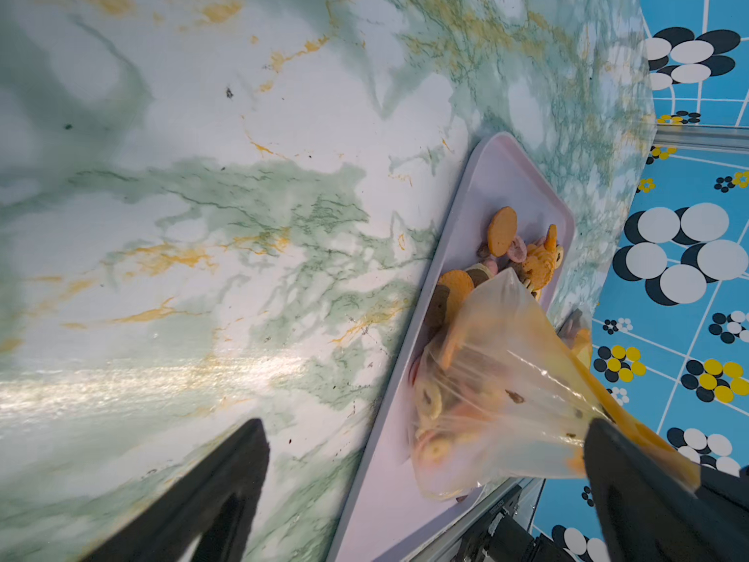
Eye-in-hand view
Q: how far are the fingertips from the ziploc bag at (x=509, y=399)?
=> ~5.0 inches.
The lilac tray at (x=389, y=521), relative to the gripper: left side or right side?
=> Left.
From the fingertips, how far forward (along the gripper axis) is the lilac tray?
=> ~4.3 inches.
in the cam frame, jaws up or down toward the lilac tray
=> Down.
